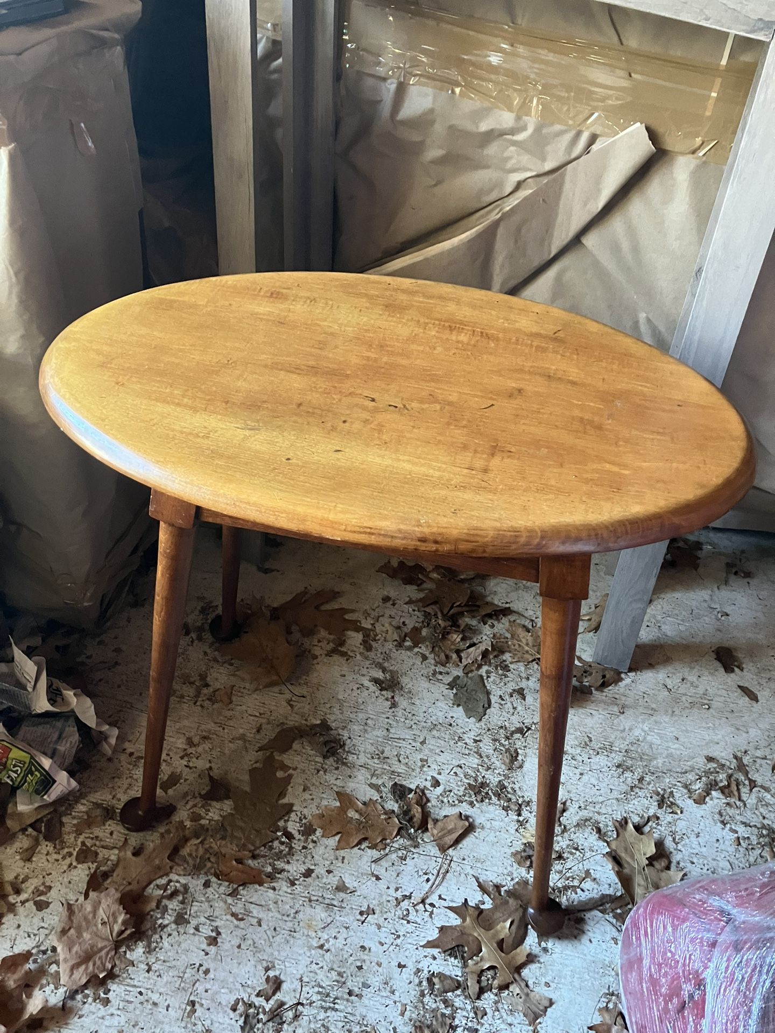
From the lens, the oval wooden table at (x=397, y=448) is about 1122 mm away.
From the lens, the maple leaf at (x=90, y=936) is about 1377 mm away.
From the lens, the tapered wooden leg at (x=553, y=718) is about 1237 mm away.
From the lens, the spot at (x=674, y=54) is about 1530 mm away.
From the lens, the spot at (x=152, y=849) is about 1474 mm away.
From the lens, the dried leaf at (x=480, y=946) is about 1394 mm away.
